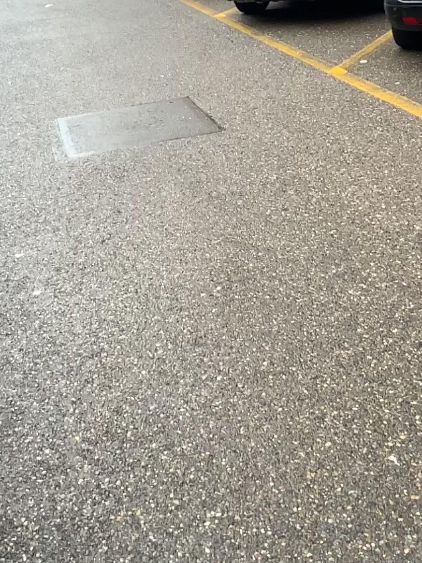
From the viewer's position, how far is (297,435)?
2441 millimetres

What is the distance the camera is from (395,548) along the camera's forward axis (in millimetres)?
2029

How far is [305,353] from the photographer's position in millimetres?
2819

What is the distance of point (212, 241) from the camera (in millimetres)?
3694

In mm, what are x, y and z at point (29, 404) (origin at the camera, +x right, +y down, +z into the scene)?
(-588, 396, 2721)

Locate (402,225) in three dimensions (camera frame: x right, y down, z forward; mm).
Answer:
(846, -247, 3646)

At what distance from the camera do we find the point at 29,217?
13.6 feet

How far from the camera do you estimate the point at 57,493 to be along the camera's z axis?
233cm

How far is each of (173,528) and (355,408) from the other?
27.1 inches

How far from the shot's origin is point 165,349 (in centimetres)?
293

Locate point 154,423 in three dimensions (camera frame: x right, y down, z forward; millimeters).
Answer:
(-173, 431, 2566)

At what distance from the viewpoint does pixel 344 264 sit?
3.38 metres

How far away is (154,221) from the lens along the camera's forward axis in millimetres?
3955

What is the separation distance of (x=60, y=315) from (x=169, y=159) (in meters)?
1.73
